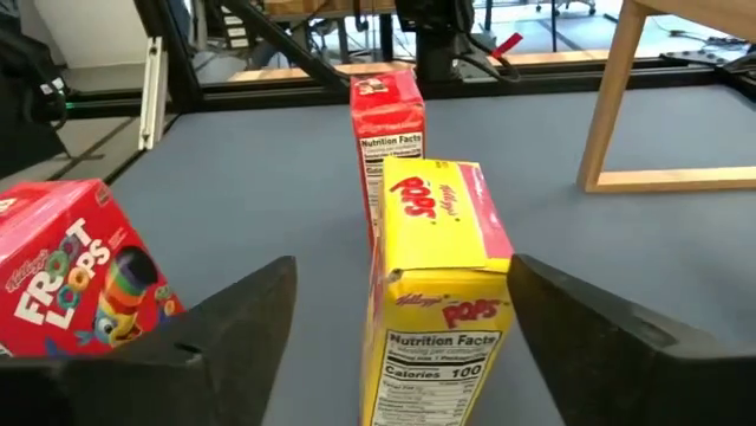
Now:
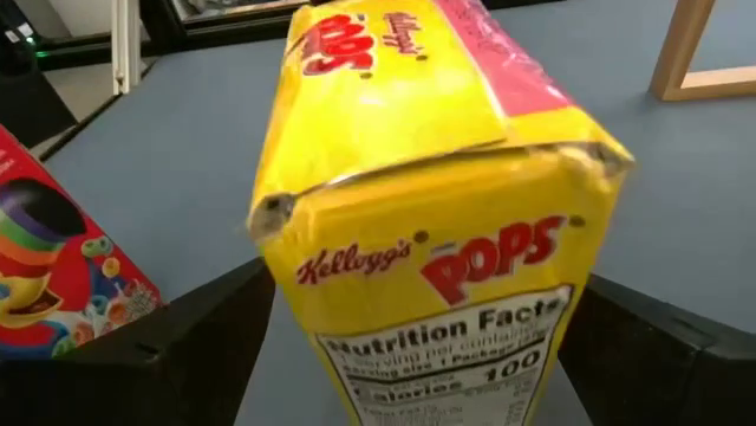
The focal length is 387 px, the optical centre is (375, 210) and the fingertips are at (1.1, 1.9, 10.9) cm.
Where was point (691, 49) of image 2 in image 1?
[601, 157]
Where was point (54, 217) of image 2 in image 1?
[143, 271]
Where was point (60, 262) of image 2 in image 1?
[143, 303]
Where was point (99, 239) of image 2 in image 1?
[164, 287]
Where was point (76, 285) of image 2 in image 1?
[149, 320]
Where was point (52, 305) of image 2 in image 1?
[136, 334]
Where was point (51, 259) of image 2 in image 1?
[139, 302]
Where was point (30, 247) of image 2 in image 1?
[129, 294]
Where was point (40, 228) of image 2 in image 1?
[135, 280]
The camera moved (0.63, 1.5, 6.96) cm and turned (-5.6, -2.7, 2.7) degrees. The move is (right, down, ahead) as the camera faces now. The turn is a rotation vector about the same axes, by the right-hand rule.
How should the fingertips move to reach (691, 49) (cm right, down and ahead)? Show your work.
Match in image 1: (601, 157)
Lens distortion: small
Without the rotation = (601, 157) rotated by (5.6, 2.7, -2.7) degrees = (627, 104)
Parallax in x = 627 − 691 = -64 px
Pixels from centre = 627 − 375 = 252 px
Depth = (focal length × move right − pixels from centre × move ahead) ÷ parallax = (387 × 0.63 − 252 × 6.96) ÷ (-64) = (243.81 − 1753.92) ÷ (-64) = -1510.11 ÷ (-64) = 23.6 cm
Right of the camera ≈ 19.5 cm
Down from the camera ≈ -10.0 cm
Offset = (right, down, depth) − fingertips = (19.5, -10.0, 23.6) − (1.1, 1.9, 10.9) = (18.4, -11.9, 12.7) cm
Would the fingertips close on that exact spot? no
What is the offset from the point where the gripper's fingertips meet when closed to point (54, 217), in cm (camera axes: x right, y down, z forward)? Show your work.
Match in image 1: (143, 271)
Lens distortion: small
Without the rotation = (143, 271) rotated by (5.6, 2.7, -2.7) degrees = (172, 242)
Parallax in x = 172 − 54 = 118 px
Pixels from centre = 172 − 375 = -203 px
Depth = (focal length × move right − pixels from centre × move ahead) ÷ parallax = (387 × 0.63 − (-203) × 6.96) ÷ 118 = (243.81 − (-1412.88)) ÷ 118 = 1656.69 ÷ 118 = 14.0 cm
Right of the camera ≈ -11.8 cm
Down from the camera ≈ 0.2 cm
Offset = (right, down, depth) − fingertips = (-11.8, 0.2, 14.0) − (1.1, 1.9, 10.9) = (-12.9, -1.7, 3.1) cm
Would the fingertips close on that exact spot? no
